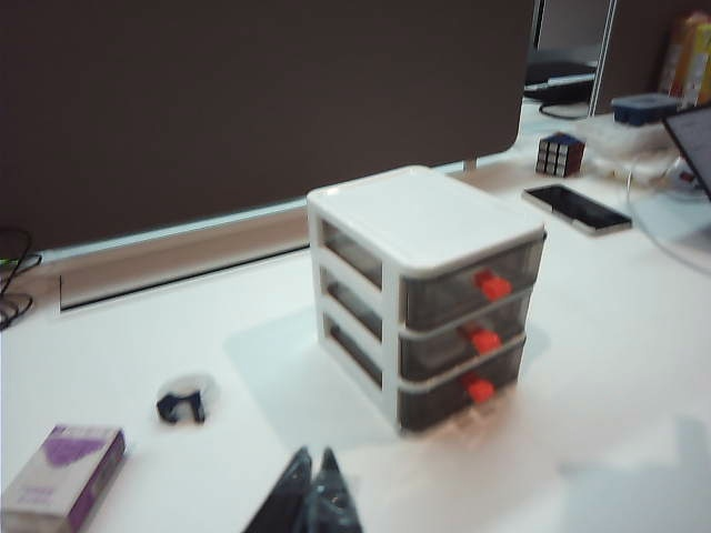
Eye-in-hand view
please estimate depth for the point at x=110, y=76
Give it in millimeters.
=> 592 millimeters.
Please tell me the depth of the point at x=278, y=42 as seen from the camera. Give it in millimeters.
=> 665 millimeters.
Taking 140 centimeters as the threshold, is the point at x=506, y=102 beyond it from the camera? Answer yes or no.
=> No.
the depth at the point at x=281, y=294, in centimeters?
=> 59.8 centimeters.
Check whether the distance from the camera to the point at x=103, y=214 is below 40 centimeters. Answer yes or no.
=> No.
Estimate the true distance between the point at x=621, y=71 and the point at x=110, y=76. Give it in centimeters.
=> 92.5 centimeters.
